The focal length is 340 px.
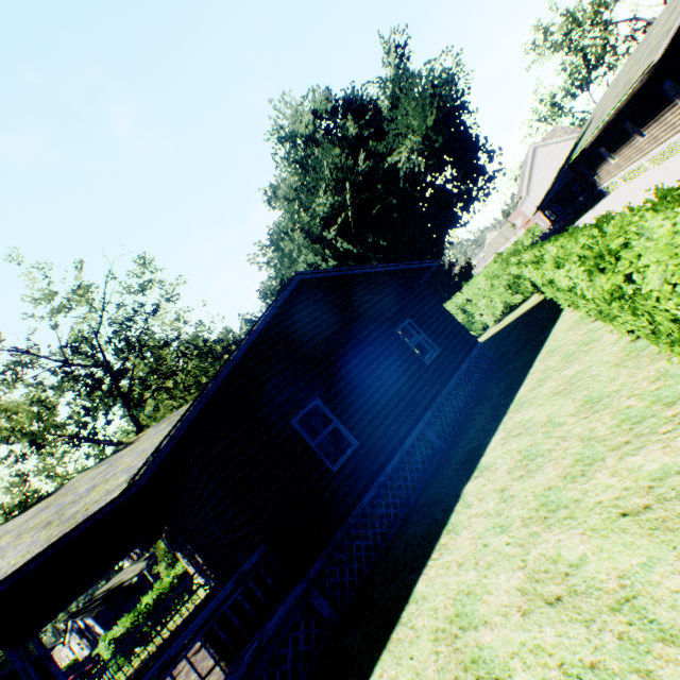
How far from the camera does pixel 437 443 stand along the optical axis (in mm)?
9719

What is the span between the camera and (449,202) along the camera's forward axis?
103ft

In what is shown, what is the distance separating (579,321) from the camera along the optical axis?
32.8 ft

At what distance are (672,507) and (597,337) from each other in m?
5.71

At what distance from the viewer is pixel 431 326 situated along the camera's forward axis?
489 inches

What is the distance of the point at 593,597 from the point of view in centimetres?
337

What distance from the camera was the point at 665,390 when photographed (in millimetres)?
4945

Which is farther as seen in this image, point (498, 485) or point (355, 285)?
point (355, 285)

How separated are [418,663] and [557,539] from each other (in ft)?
7.82

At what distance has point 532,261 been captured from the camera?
9492mm

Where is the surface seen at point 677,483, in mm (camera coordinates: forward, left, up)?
(3658, -3630, -1549)

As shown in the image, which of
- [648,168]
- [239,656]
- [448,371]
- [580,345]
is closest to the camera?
[239,656]

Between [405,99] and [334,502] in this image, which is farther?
[405,99]

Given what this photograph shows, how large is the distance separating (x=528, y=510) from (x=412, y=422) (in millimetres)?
4718

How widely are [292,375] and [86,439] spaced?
26708 millimetres

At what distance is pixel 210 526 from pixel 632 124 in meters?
30.1

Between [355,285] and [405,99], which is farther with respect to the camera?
[405,99]

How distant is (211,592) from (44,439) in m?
14.6

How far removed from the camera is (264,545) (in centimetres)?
668

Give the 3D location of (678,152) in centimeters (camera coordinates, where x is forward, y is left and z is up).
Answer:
(1962, -1953, 1082)

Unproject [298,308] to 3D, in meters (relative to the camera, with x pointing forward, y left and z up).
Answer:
(10.20, 1.26, 0.94)

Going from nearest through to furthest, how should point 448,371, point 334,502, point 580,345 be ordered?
1. point 334,502
2. point 580,345
3. point 448,371

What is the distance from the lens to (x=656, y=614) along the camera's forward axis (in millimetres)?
2865
